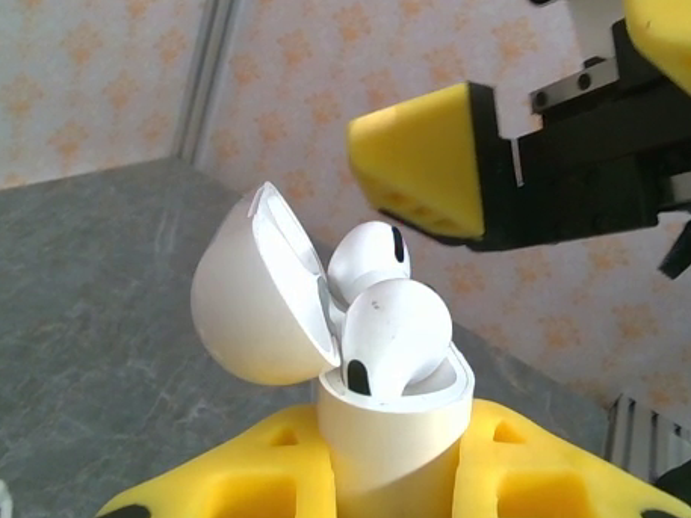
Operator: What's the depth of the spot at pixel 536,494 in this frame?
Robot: 70 mm, roughly.
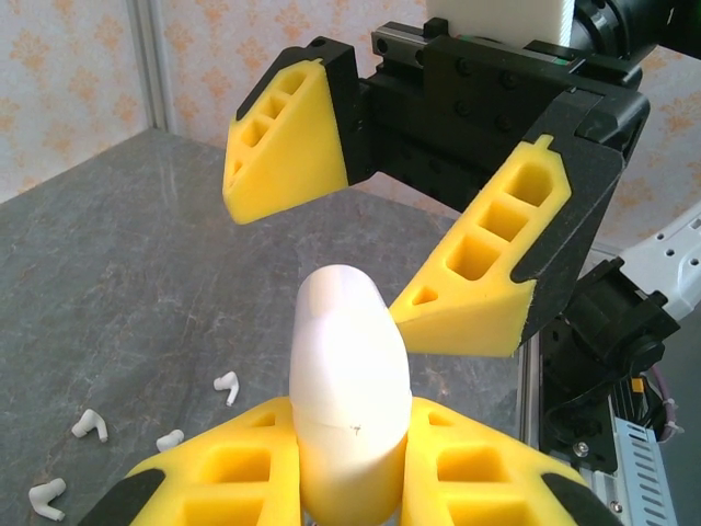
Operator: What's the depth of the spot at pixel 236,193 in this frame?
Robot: 152 mm, roughly.
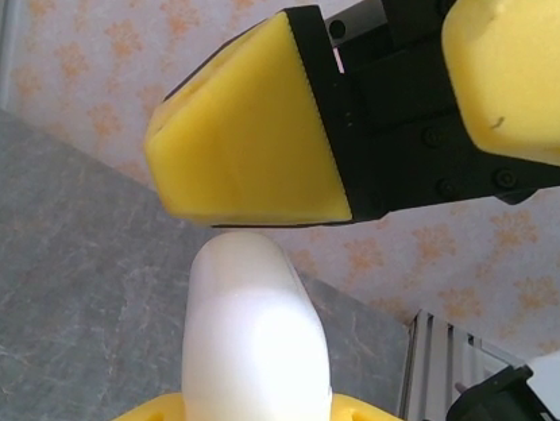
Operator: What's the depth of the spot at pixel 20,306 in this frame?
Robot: 459 mm, roughly.
